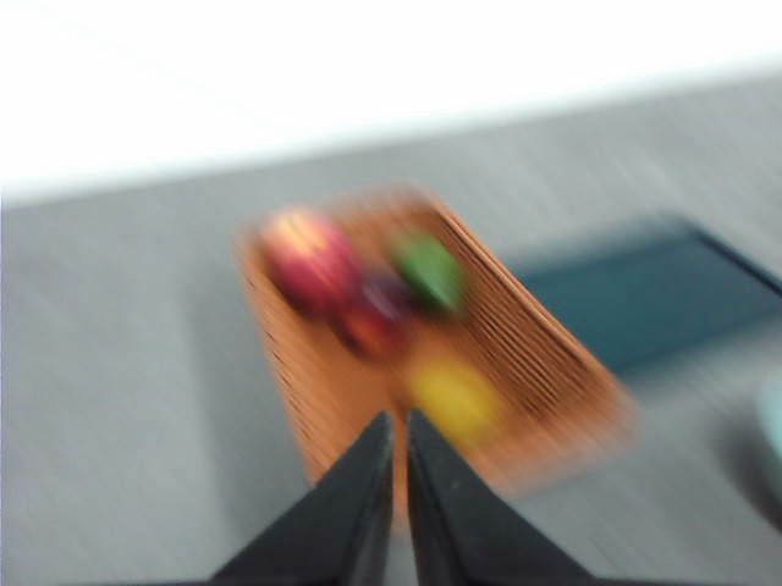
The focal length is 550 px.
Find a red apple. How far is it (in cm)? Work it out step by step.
Location: (310, 255)
Edge pixels: (280, 288), (339, 230)
Size in the image = sqrt((339 - 280)^2 + (288 - 230)^2) = 83 px
Real size: about 7.2 cm
Distance from the camera = focal length * real size / size in the image = 550 * 7.2 / 83 = 47.7 cm
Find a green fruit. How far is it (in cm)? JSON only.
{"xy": [430, 269], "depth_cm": 45.6}
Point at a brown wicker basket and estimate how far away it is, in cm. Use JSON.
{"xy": [566, 405], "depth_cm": 37.5}
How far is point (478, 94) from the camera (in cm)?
82.7
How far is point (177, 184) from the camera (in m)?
0.736
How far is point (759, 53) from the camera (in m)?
0.977
